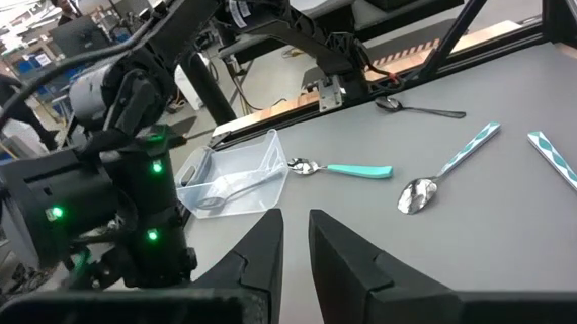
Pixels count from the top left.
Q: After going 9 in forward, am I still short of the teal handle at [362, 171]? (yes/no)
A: Yes
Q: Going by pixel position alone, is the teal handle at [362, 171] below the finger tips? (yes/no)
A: No
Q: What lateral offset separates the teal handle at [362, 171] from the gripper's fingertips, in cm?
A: Right 14 cm
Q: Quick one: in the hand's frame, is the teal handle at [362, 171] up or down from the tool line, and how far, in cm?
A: Down 13 cm
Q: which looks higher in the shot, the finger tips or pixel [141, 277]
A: The finger tips
